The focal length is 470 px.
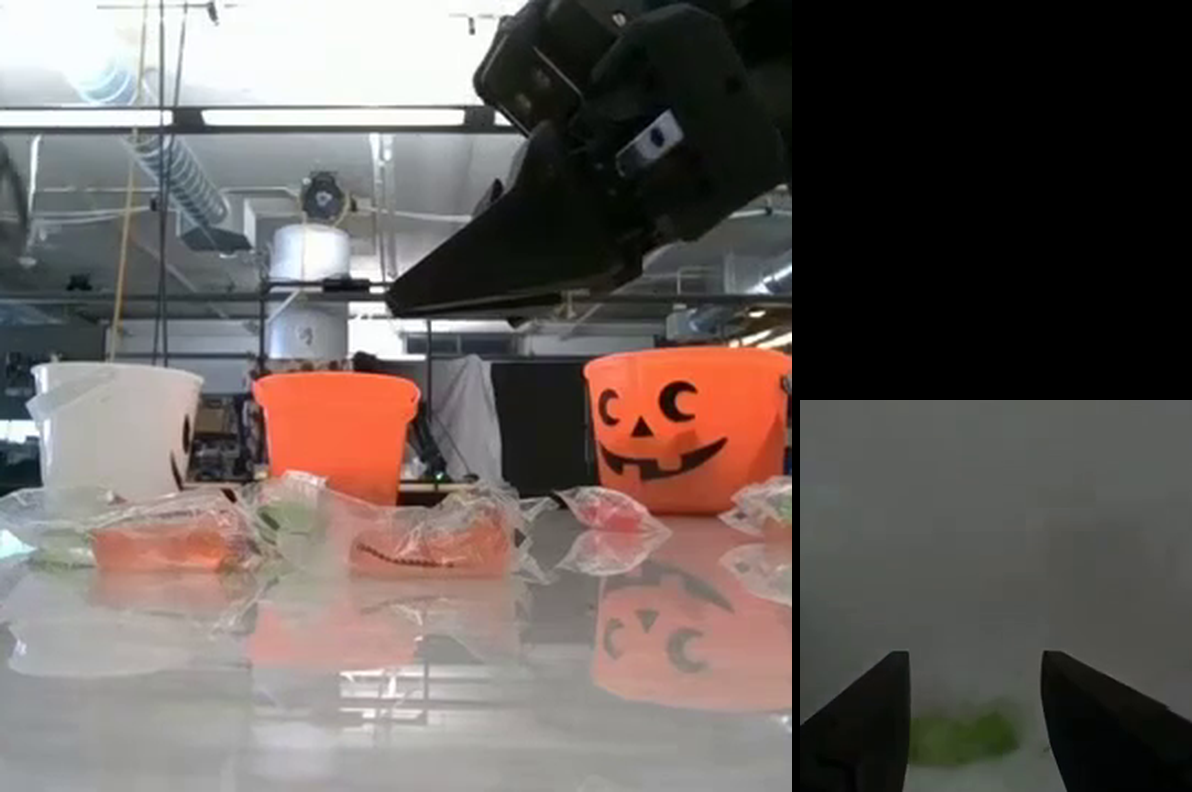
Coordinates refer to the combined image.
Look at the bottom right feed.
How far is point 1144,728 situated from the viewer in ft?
0.233

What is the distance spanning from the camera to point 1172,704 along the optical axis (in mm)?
163

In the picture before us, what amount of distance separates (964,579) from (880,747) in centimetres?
10.4

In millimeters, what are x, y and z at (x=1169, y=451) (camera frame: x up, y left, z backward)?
(46, -54, -156)

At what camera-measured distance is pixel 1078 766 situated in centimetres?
8.6

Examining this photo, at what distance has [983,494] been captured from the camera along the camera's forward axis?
0.550 feet

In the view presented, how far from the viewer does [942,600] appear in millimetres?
174

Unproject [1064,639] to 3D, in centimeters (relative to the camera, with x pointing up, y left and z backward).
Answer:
(-1.5, -2.3, -16.7)

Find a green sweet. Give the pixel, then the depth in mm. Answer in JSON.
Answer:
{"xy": [962, 734], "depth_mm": 177}

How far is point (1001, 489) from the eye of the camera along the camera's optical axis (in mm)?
166

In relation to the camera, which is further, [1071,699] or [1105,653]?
[1105,653]

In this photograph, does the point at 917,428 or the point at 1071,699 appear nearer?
the point at 1071,699

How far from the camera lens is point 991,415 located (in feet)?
0.540

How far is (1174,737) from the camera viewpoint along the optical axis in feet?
0.226

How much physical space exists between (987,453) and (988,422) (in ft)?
0.035

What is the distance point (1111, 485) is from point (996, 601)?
0.055m
